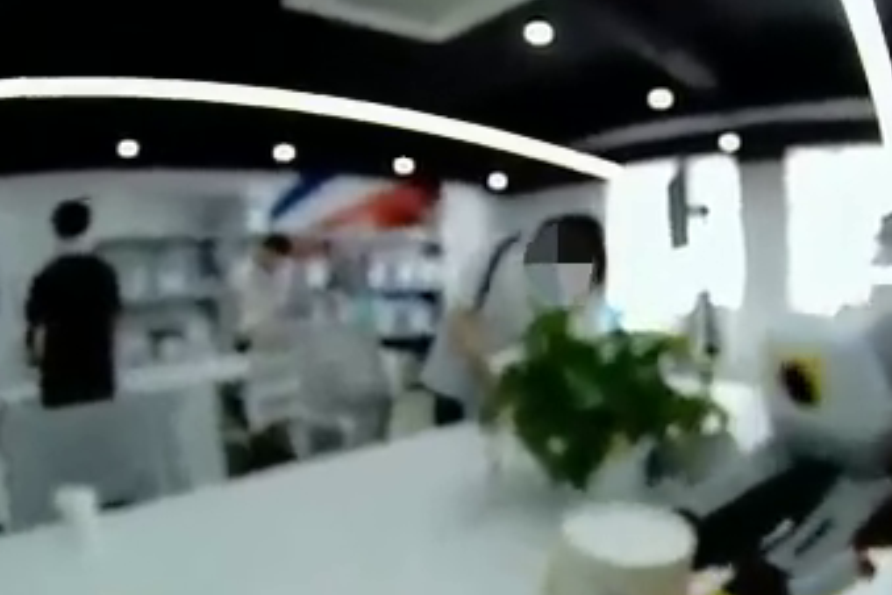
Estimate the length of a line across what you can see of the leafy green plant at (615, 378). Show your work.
Physical size: about 31.4 cm
Edges: (507, 424), (689, 347)
Size in pixels = sqrt((689 - 507)^2 + (424 - 347)^2) = 198 px
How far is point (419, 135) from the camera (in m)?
5.986
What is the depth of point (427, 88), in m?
4.296
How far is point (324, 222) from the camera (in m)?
5.602
